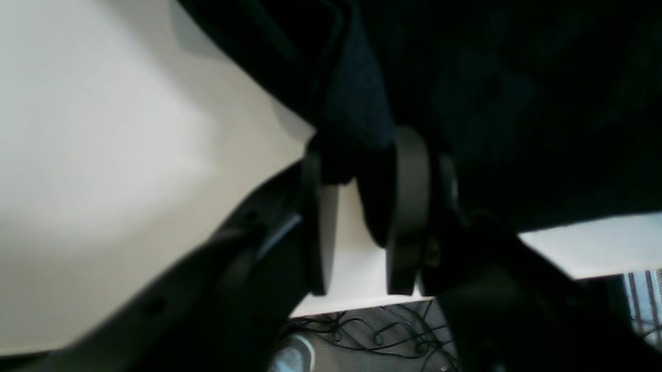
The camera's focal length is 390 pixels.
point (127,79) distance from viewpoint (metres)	0.14
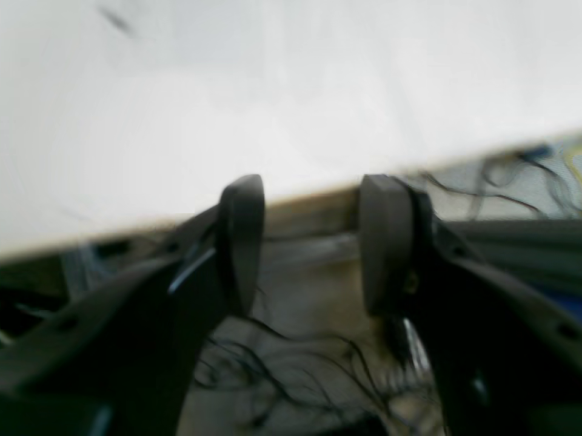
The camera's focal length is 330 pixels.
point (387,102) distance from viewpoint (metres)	0.15
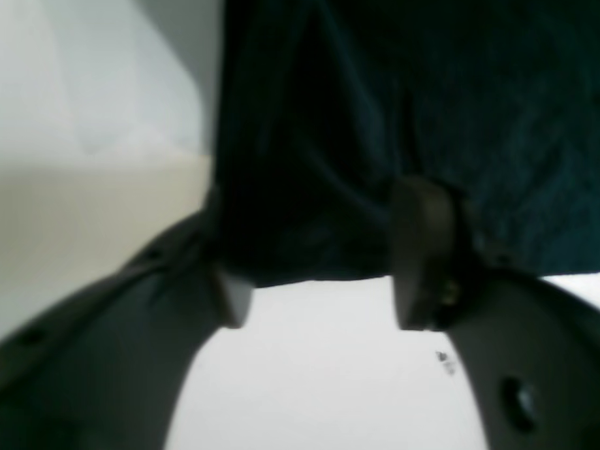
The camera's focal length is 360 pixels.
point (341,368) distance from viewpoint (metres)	0.14
